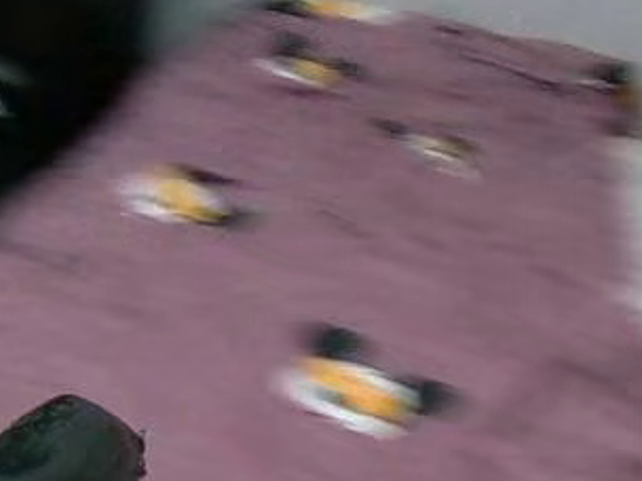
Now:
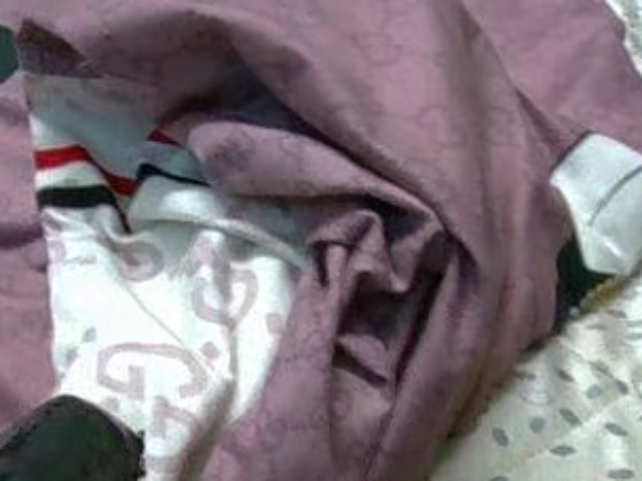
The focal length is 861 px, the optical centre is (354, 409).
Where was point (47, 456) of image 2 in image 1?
on the gripper
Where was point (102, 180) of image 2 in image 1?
out of view
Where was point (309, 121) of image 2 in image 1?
out of view
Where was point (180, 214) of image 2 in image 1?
out of view
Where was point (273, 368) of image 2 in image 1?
out of view
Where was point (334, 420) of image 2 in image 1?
out of view
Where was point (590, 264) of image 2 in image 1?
out of view
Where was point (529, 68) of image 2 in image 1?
out of view
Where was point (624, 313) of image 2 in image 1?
out of view
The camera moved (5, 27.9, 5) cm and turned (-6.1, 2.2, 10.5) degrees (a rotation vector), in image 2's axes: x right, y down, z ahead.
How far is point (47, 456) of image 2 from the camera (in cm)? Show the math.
Same point in image 1: it moves with the camera, so can't triangulate
Depth ≈ 8.2 cm
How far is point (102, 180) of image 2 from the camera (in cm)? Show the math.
Same point in image 1: out of view, so can't triangulate
Depth ≈ 29.0 cm
